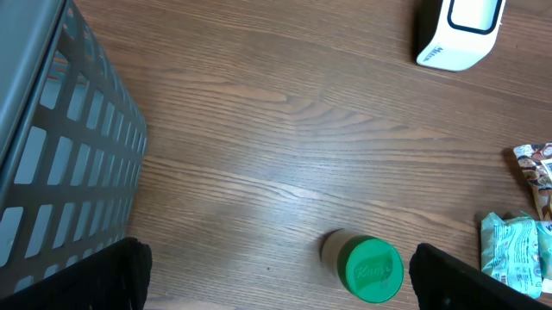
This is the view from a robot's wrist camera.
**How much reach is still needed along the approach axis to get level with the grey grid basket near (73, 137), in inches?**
Roughly 2.9 inches.

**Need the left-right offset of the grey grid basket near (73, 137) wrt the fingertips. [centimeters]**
It's 11.3 centimeters left.

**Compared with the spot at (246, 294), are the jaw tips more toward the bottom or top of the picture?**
The jaw tips are closer to the top edge than the spot at (246, 294).

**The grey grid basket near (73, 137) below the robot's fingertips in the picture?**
No.

